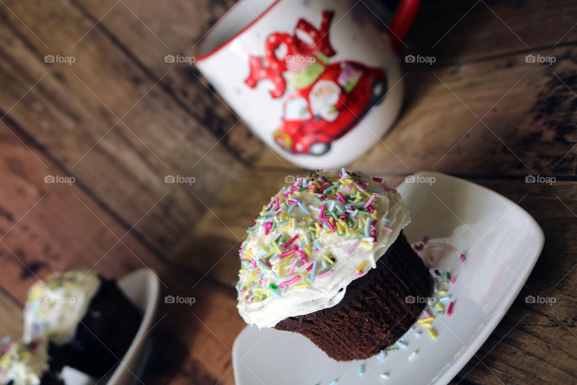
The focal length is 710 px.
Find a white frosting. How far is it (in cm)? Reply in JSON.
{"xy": [329, 246], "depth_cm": 24.1}
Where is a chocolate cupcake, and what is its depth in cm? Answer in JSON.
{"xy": [332, 264], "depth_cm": 23.8}
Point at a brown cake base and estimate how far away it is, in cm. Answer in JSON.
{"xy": [369, 308], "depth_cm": 25.8}
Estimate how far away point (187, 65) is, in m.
0.387
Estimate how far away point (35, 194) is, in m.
0.359
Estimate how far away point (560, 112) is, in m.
0.274
